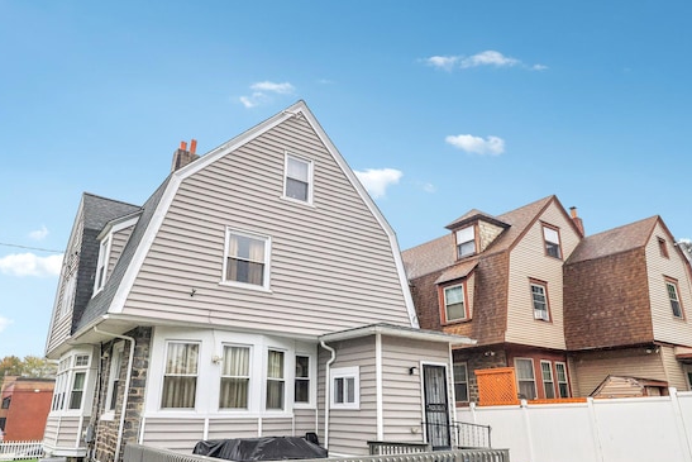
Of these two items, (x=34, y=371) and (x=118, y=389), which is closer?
(x=118, y=389)

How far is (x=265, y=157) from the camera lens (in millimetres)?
11264

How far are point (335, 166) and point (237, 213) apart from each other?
3.48 meters

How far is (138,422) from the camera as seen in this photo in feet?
26.5

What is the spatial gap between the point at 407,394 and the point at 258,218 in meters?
5.28

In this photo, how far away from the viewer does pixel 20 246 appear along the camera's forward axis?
47.0 ft

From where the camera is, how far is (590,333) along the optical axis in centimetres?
1599

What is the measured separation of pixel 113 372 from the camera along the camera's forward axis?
32.3 ft

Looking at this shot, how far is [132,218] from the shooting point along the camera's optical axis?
11.1m

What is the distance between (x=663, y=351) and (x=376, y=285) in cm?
1013

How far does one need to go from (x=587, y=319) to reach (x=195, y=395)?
45.9 feet

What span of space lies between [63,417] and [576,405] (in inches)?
500

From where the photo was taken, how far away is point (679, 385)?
15.1 meters

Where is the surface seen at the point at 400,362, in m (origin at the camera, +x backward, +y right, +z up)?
(-9.65, 1.17, -2.88)

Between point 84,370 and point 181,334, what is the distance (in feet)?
15.0

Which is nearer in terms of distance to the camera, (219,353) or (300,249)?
(219,353)

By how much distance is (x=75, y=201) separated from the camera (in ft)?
47.3

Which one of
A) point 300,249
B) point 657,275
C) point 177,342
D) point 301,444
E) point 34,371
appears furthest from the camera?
point 34,371

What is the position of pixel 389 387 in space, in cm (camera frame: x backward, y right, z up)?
(-930, 90, -331)

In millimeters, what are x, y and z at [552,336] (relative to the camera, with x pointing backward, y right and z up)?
(-16123, 7394, -3784)

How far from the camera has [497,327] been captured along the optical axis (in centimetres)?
1481

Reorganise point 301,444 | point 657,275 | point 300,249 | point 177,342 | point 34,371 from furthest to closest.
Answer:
point 34,371 > point 657,275 > point 300,249 > point 177,342 > point 301,444

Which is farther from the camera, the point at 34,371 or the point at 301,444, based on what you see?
the point at 34,371
